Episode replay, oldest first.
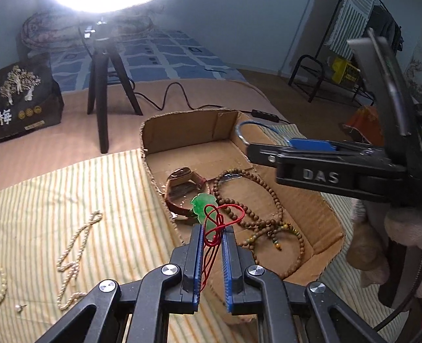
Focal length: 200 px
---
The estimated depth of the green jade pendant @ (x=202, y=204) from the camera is 13.1 cm.
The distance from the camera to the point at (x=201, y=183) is 25.7 cm.
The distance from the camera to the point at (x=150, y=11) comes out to 73.1 cm.
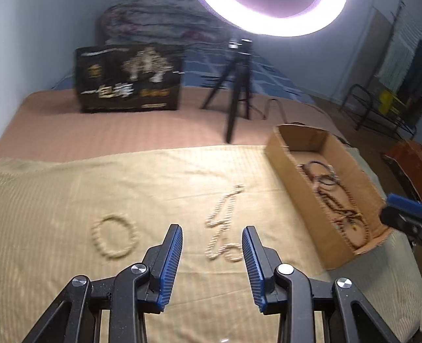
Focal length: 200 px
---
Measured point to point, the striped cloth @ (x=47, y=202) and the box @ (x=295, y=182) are 37.4 cm apart.
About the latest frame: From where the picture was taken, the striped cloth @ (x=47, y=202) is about 21.8 cm away.
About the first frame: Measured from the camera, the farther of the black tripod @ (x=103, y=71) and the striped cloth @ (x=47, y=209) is the black tripod.
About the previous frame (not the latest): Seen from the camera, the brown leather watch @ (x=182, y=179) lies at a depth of 25.0 cm.
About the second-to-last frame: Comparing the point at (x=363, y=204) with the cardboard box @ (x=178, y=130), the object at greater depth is the cardboard box @ (x=178, y=130).
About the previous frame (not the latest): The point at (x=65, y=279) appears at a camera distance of 15.1 cm.
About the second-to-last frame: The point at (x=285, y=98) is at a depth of 147.9 cm.
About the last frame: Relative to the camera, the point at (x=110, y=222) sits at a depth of 23.0 cm.
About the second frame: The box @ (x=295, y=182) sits 28.9 cm from the camera.
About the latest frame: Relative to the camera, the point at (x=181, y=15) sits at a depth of 80.6 cm.
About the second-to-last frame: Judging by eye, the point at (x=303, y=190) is 25.2 cm from the camera.
